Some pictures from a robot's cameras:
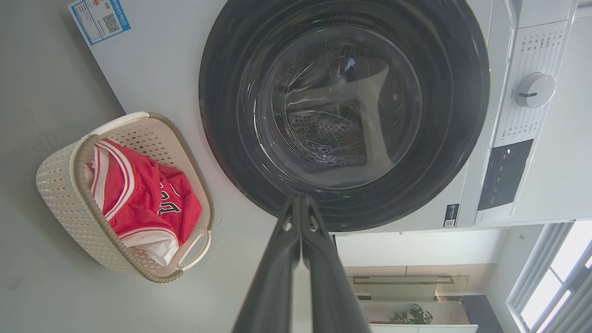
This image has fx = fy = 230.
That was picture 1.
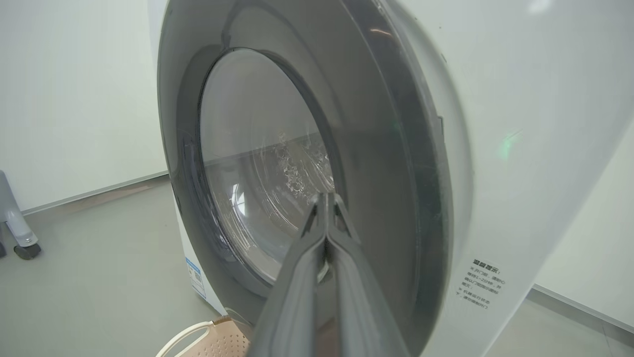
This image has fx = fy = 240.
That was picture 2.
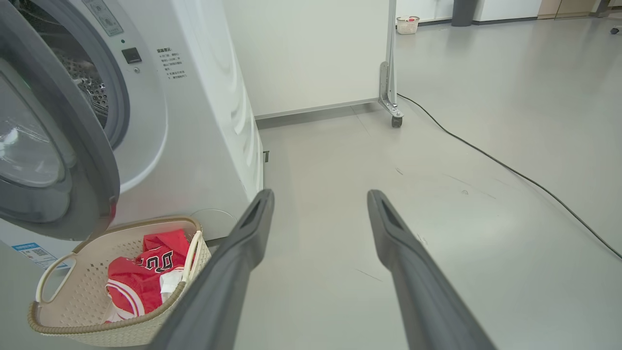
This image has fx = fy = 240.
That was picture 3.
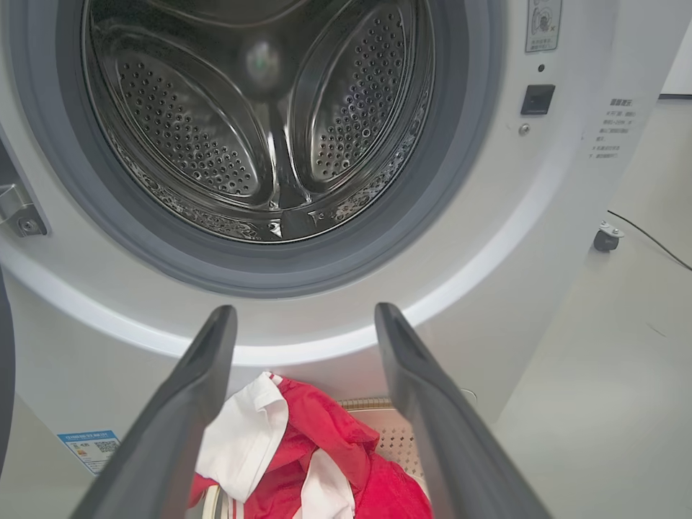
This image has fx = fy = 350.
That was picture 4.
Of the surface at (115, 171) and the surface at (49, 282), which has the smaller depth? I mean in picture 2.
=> The closer one is the surface at (49, 282).
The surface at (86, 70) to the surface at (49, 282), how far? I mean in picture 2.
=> They're about 26.7 inches apart.
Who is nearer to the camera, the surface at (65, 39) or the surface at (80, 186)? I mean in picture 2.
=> Looks like the surface at (65, 39).
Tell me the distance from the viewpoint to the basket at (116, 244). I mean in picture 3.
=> 21.1 inches.
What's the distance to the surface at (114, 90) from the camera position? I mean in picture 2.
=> It's roughly 33.1 inches from the lens.
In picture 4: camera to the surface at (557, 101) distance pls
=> That's 10.9 inches.
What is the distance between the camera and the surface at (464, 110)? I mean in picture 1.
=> That's 13.2 inches.
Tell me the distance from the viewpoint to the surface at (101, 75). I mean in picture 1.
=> Approximately 16.3 inches.
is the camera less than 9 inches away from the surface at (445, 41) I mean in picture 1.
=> No.
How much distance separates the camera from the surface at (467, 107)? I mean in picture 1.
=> I'd estimate 13.2 inches.
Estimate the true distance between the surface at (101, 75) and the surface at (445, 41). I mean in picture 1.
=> Around 23.4 inches, point to point.
